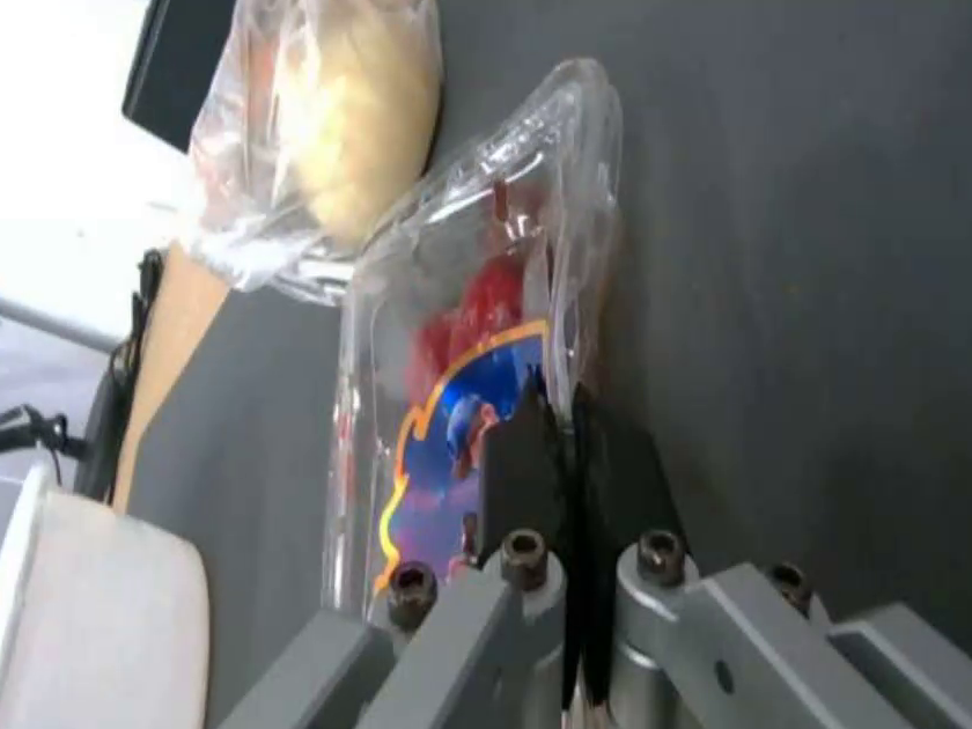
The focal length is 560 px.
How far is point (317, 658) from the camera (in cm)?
7.4
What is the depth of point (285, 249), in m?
0.23
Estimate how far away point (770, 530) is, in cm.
11.1
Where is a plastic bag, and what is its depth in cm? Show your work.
Pixel: (314, 127)
Opposite edges: (197, 120), (424, 157)
Apparent size = √((424 − 197)² + (157 − 120)²) = 230 px
Real size ≈ 9.1 cm
Depth = focal length × real size ÷ apparent size = 560 × 9.1 ÷ 230 = 22.2 cm
